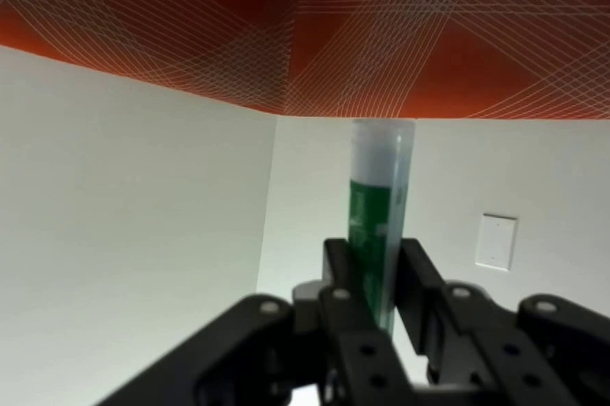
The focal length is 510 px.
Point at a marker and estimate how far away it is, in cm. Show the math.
Position in the image: (372, 204)
Edges: (347, 223), (403, 227)
Apparent size = sqrt((403 - 347)^2 + (227 - 223)^2) = 56 px
Real size ≈ 1.7 cm
Depth = focal length * real size / apparent size = 510 * 1.7 / 56 = 15.5 cm
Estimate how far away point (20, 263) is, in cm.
110.3
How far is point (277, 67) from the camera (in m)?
1.34
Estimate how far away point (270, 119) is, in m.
1.63
